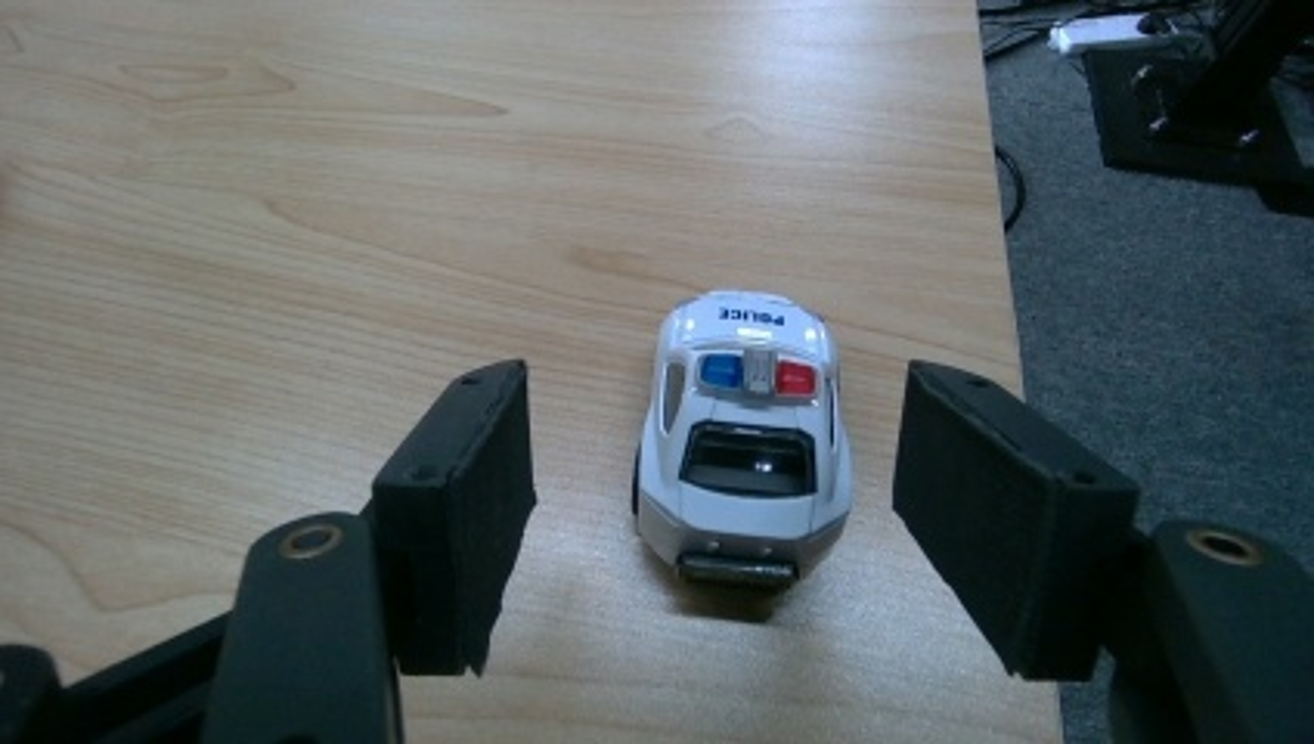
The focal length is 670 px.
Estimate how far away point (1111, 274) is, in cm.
99.8
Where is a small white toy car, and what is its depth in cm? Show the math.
Location: (742, 500)
Edges: (643, 438), (847, 438)
Apparent size = 847 - 643 = 204 px
Actual size ≈ 3.9 cm
Distance = focal length × actual size / apparent size = 670 × 3.9 / 204 = 12.8 cm
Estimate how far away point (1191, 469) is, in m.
0.842
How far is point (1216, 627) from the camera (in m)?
0.056
